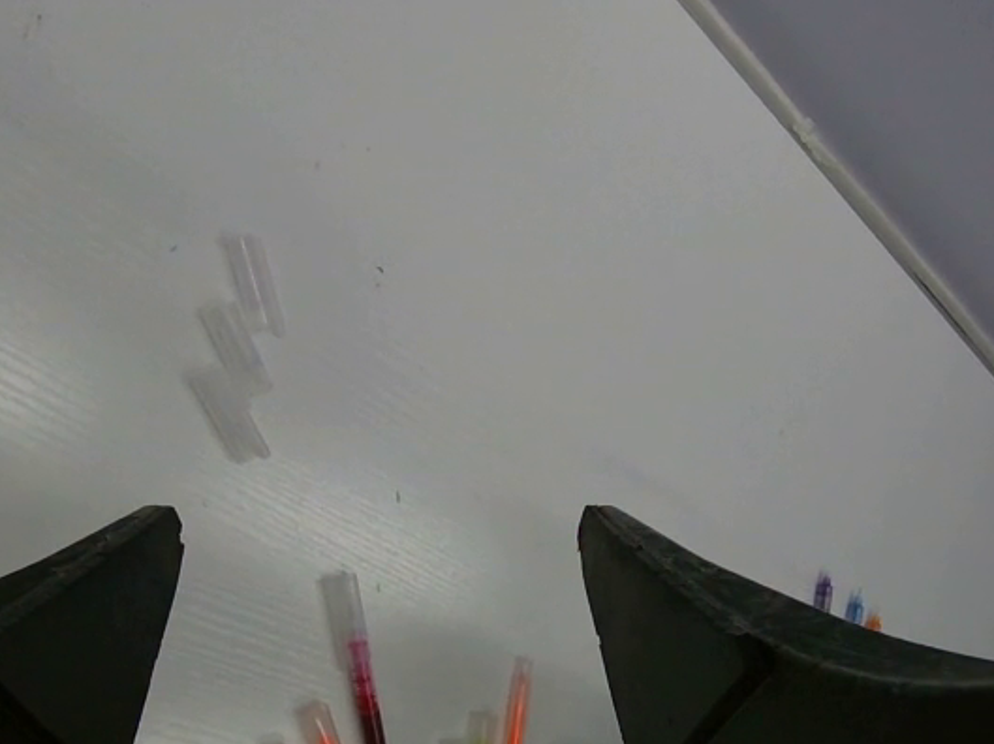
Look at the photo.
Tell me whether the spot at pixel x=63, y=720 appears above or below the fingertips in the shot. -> below
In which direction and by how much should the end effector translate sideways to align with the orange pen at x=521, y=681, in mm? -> right 66mm
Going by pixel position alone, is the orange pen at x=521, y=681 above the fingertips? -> no
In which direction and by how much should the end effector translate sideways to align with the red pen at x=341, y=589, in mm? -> left 24mm
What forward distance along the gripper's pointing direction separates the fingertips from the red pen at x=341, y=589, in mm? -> 75mm
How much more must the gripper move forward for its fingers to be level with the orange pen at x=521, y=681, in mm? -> 62mm
